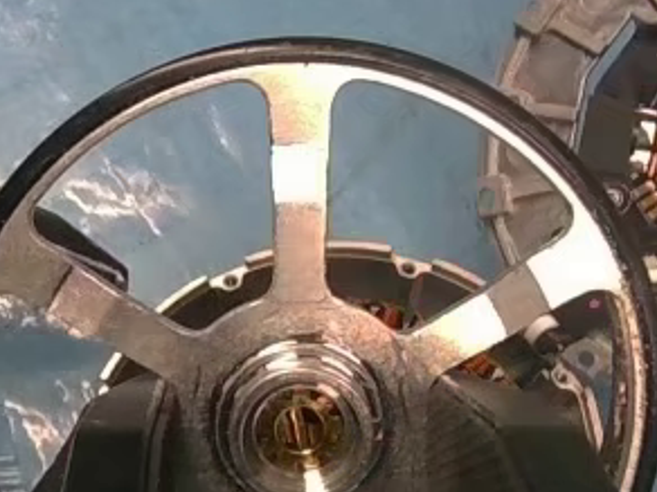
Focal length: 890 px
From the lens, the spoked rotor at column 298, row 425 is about ten centimetres away.
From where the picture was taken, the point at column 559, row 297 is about ten centimetres away.
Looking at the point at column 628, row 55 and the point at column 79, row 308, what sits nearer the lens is the point at column 79, row 308.
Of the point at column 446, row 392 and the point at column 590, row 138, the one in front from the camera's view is the point at column 446, row 392.
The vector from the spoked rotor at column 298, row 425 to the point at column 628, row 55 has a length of eleven centimetres.
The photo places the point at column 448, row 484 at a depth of nine centimetres.
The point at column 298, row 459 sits ten centimetres from the camera.
